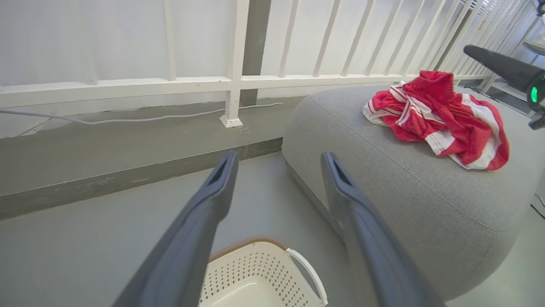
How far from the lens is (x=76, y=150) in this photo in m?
0.57

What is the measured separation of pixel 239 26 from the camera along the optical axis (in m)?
0.62

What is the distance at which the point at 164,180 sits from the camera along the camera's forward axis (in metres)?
0.64

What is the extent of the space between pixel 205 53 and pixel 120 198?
62.5 cm

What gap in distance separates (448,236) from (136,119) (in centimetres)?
92.0

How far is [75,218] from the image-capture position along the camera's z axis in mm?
496

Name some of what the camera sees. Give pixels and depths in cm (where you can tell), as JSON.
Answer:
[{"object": "thin cable", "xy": [153, 119]}, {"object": "white railing", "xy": [231, 80], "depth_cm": 71.5}, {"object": "seat", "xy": [405, 187], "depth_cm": 38.4}, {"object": "clothing", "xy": [443, 115], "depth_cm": 40.6}]

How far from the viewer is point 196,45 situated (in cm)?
82.0

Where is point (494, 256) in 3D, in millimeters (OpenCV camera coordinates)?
(364, 181, 312)

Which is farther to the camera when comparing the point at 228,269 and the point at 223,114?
the point at 223,114

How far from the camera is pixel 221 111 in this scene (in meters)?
0.89

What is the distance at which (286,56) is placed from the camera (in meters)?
0.78

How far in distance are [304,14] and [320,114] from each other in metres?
0.66

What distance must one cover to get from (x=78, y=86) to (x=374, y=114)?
28.65 inches

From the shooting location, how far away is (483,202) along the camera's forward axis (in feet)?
1.10

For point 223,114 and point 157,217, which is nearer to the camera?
point 157,217

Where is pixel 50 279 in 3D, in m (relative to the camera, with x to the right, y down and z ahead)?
(-0.457, 0.275, 0.391)

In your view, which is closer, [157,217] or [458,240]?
[458,240]
